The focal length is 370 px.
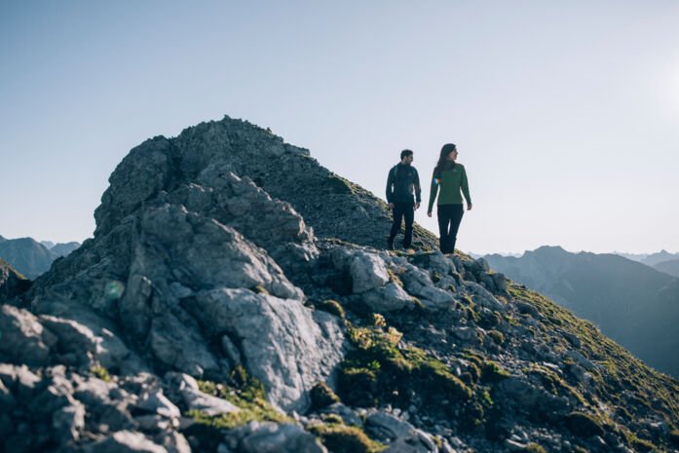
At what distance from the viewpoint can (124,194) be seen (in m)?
37.1

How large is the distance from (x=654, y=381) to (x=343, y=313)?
20839 mm

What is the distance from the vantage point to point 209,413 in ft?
24.8

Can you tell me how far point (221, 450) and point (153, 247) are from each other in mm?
7412

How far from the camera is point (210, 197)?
62.5ft

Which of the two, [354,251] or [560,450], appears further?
[354,251]

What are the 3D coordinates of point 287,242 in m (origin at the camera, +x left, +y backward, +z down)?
(2.37, -17.16, 0.71)

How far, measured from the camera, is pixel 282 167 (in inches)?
1665

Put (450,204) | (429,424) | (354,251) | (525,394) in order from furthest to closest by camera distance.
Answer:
(450,204) > (354,251) > (525,394) > (429,424)

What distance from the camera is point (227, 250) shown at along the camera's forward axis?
12.6 m

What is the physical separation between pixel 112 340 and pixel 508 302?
19.8 m

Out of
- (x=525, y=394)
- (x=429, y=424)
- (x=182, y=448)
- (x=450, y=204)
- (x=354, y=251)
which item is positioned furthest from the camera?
(x=450, y=204)

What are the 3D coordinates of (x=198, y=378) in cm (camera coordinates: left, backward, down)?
(340, -899, 365)

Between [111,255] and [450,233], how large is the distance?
18842 mm

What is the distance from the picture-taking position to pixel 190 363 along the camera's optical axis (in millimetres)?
9164

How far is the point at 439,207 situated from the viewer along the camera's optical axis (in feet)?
68.9

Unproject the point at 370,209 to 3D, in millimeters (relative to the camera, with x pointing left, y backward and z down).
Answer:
(-3055, -36656, -1623)

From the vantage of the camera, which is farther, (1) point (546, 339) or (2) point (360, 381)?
(1) point (546, 339)

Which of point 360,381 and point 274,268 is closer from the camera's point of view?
point 360,381

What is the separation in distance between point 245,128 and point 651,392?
141 feet

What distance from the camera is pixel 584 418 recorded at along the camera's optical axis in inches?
480

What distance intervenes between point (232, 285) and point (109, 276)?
3853 mm

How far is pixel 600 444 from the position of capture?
11648 mm
